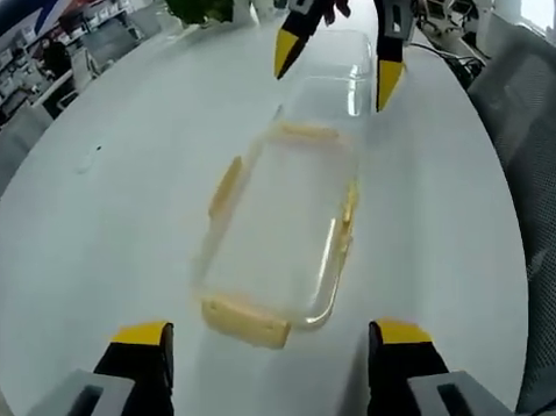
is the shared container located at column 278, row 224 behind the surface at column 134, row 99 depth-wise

No

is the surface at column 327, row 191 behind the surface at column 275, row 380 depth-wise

Yes

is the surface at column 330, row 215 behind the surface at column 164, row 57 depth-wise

No

